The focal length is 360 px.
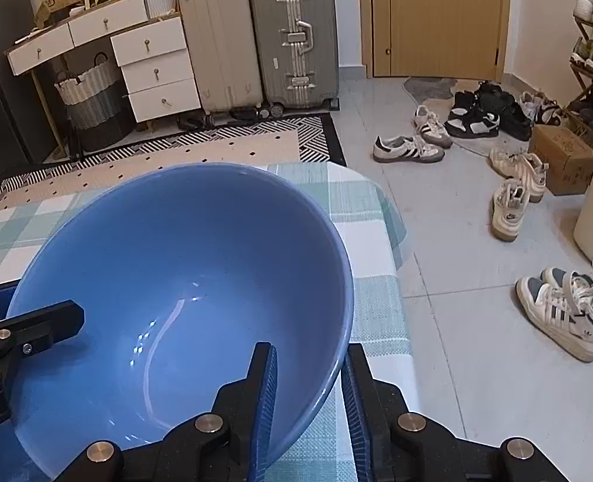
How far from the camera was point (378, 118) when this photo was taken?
5.919 feet

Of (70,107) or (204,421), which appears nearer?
(204,421)

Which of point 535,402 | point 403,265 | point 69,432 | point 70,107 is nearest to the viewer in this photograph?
point 69,432

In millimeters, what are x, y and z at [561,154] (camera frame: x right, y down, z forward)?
(1063, -370, 1141)

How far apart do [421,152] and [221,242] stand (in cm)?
137.4

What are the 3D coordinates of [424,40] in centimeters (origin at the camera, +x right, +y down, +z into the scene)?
(88.0, -142.2, 213.9)

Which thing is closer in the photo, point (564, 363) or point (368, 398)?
point (368, 398)

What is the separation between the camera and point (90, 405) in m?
0.149

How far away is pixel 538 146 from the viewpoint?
1.294 m

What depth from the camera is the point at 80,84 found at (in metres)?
1.608

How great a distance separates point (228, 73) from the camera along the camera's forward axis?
1701mm

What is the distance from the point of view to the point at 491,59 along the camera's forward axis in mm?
2193

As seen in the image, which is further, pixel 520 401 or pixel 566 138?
pixel 566 138

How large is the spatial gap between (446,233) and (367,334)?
0.940 metres

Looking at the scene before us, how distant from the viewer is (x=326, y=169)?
19.44 inches

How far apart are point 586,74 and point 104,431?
1897mm

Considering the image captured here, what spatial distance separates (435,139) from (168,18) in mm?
1419

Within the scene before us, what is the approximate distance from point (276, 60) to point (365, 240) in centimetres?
157.8

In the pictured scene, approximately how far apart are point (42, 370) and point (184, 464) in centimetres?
14.0

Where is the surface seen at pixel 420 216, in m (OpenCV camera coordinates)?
(0.427, -0.090, 1.194)

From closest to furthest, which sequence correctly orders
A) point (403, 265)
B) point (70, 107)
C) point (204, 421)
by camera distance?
point (204, 421)
point (403, 265)
point (70, 107)

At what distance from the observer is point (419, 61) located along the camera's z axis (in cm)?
225.1

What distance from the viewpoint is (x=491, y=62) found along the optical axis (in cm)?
220.8
